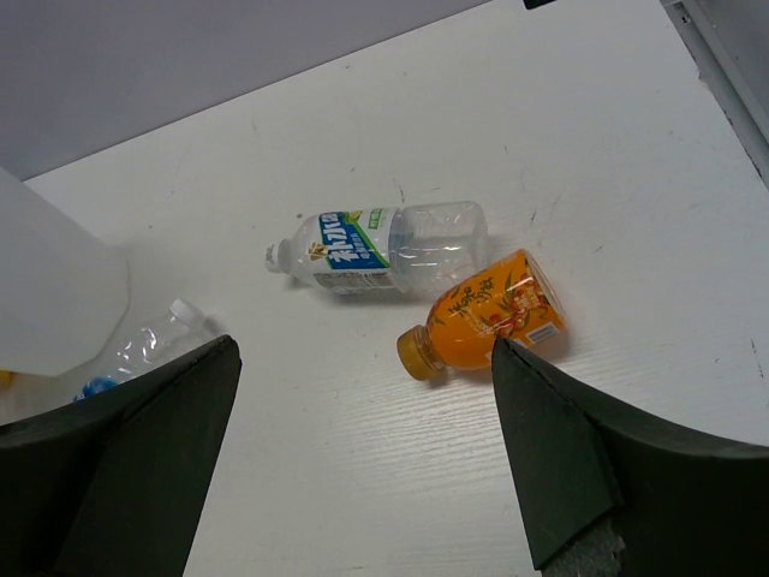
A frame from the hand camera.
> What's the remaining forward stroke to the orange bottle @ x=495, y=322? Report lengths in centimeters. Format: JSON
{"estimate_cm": 10.2}
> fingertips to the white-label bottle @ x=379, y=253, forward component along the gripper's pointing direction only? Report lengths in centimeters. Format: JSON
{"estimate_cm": 17.3}
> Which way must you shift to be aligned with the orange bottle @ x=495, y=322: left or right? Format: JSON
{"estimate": "right"}
